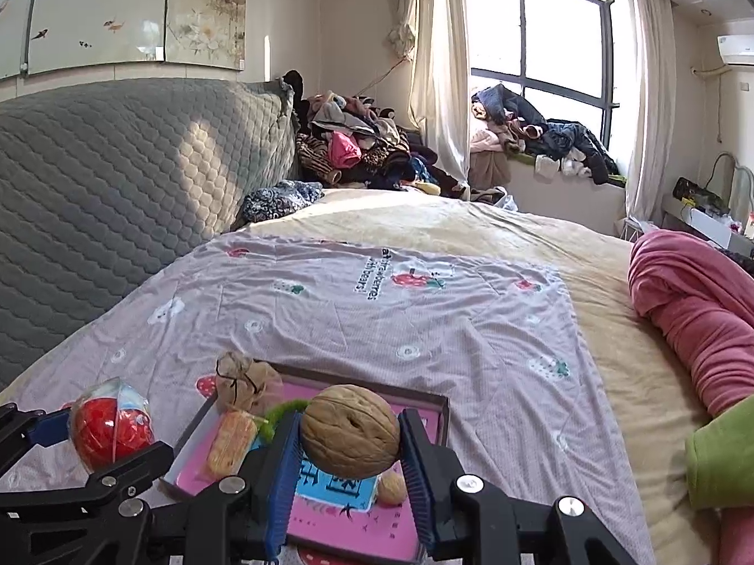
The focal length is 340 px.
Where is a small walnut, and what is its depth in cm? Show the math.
Position in the image: (347, 428)
Endpoints: (300, 432), (399, 432)
Size in pixels = 399 - 300 = 99 px
True size ≈ 3.2 cm
Distance = focal length * true size / size in pixels = 340 * 3.2 / 99 = 11.0 cm
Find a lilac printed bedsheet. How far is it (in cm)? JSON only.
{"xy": [484, 334], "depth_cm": 57.1}
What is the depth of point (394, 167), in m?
1.708
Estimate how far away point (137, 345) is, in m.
0.547
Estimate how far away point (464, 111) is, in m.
1.960
